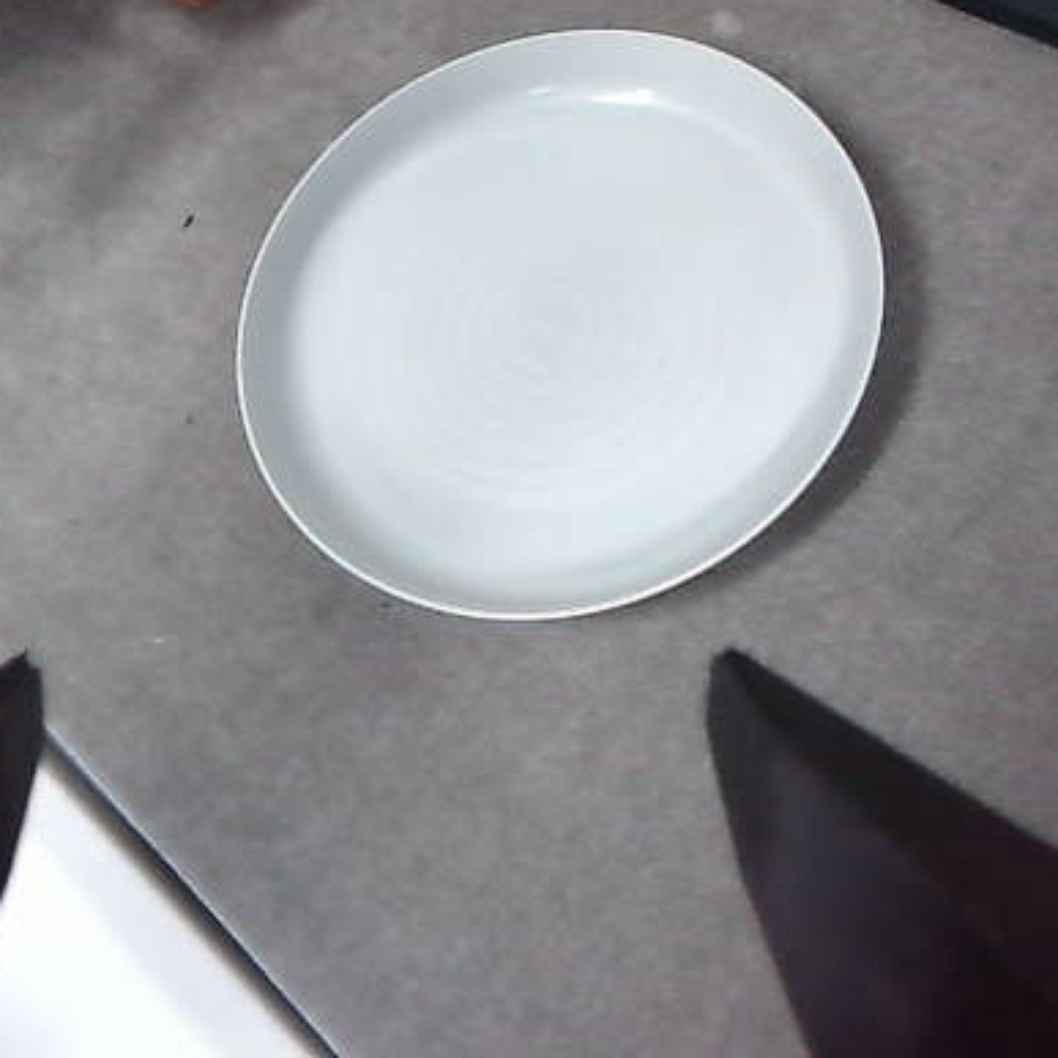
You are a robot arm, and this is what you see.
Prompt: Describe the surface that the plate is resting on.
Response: It is a flat, mottled gray-brown surface with a few small dark specks.

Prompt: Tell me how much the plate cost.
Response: The photo doesn't show what the plate cost, so I can't tell.

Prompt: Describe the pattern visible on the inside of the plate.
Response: It has faint concentric rings around its center.

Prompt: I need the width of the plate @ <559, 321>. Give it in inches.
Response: Roughly 7.3 inches.

